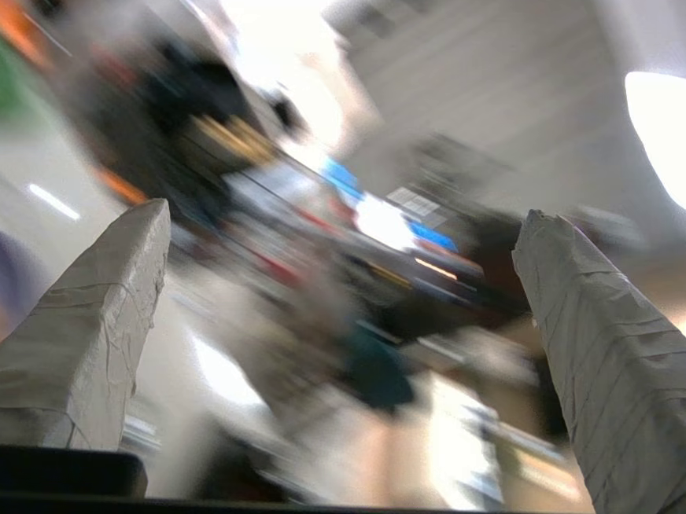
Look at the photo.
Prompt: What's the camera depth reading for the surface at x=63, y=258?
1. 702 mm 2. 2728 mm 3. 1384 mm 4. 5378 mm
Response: 1.

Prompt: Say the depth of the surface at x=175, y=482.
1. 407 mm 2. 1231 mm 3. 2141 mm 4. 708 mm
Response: 4.

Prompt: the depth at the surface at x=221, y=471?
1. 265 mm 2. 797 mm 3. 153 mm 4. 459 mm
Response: 2.

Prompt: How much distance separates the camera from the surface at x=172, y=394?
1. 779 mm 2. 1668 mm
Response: 1.

